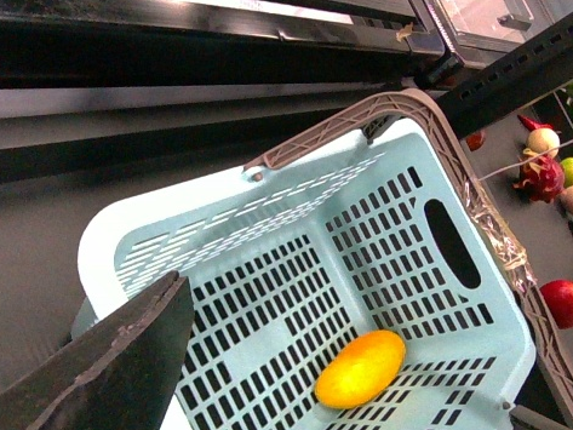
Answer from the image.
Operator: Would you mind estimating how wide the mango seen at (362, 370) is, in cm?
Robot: 6.3cm
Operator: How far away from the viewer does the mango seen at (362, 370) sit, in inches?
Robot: 20.4in
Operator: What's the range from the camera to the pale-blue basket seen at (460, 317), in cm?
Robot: 54.8cm
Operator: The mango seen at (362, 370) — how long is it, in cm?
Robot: 11.6cm
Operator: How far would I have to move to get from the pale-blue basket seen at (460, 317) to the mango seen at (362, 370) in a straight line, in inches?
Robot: 5.0in
